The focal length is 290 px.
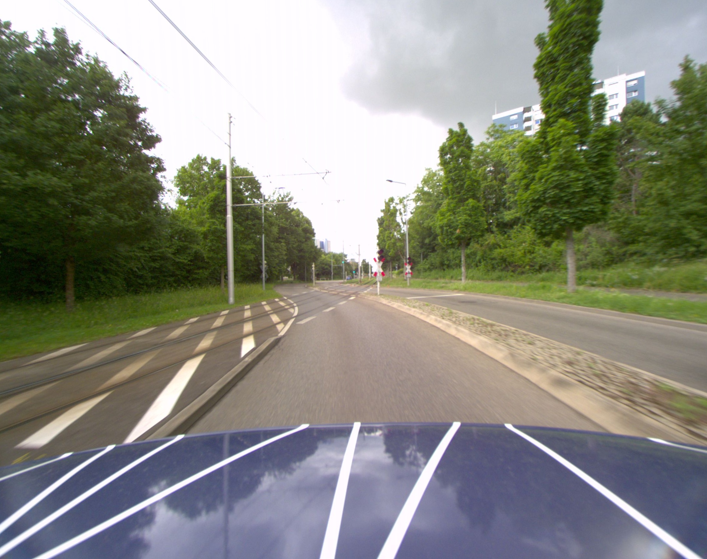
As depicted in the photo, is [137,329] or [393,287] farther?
[393,287]

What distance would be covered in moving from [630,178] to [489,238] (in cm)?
1952

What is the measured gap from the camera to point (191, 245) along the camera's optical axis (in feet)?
83.6

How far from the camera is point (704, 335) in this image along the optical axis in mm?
6164

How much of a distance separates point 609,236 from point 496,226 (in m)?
11.6

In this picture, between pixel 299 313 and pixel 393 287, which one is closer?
pixel 299 313

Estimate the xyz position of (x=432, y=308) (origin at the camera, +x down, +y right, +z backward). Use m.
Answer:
(1.12, 3.11, -11.51)

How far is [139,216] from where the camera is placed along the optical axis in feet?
39.0

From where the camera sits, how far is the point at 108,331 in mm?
9310

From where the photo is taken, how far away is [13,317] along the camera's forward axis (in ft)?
33.9

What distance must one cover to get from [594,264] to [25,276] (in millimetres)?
29704

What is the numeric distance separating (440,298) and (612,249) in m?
10.5

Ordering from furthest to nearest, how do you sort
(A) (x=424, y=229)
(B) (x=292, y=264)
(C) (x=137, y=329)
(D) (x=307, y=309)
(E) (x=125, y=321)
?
(B) (x=292, y=264)
(A) (x=424, y=229)
(D) (x=307, y=309)
(E) (x=125, y=321)
(C) (x=137, y=329)

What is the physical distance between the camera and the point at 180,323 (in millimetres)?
11007

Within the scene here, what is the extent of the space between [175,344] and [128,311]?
7718 mm

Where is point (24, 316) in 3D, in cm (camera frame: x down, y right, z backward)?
(136, -1224, -1118)

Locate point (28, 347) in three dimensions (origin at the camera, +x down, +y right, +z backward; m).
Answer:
(1.67, -7.98, -7.40)

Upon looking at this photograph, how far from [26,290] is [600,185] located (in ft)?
81.8

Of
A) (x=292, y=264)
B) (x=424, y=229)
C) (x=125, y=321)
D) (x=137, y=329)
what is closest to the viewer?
(x=137, y=329)

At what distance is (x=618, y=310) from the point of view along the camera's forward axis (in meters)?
8.64

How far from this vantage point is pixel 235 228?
1992 centimetres

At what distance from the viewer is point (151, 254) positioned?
66.8ft

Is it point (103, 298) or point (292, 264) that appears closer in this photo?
point (103, 298)
